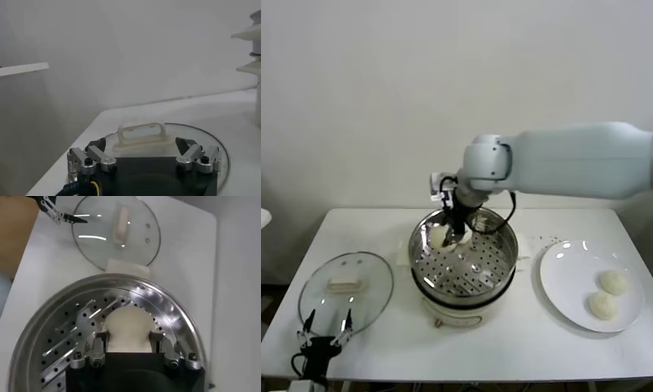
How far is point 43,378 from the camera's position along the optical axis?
275mm

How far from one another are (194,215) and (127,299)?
20.18 inches

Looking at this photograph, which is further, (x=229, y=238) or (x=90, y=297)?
(x=229, y=238)

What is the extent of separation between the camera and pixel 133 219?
0.58 m

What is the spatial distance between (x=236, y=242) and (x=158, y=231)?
0.25m

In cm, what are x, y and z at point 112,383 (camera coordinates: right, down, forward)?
(-1.3, 6.5, 12.5)

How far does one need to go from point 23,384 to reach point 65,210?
471mm

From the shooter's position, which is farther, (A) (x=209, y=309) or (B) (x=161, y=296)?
(A) (x=209, y=309)

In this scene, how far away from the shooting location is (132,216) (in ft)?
1.89

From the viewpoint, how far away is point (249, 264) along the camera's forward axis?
0.51 m

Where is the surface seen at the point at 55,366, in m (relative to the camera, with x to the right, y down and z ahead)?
(-0.127, 0.121, 0.285)

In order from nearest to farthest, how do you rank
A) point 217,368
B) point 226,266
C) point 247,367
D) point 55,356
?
point 55,356 < point 247,367 < point 217,368 < point 226,266

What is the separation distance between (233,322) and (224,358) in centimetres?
10.5

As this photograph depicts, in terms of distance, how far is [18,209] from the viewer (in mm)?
1183

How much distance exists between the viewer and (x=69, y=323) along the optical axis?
0.31 m

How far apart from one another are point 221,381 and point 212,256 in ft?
1.34

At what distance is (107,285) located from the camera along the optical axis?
1.006 feet

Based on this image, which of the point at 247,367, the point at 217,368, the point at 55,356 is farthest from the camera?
the point at 217,368

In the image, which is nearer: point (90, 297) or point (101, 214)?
point (90, 297)

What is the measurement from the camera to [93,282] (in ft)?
0.90

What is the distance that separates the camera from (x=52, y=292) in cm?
45.3

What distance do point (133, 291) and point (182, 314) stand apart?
0.10m

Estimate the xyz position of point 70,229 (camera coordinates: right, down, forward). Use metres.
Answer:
(-0.177, -0.192, 0.507)
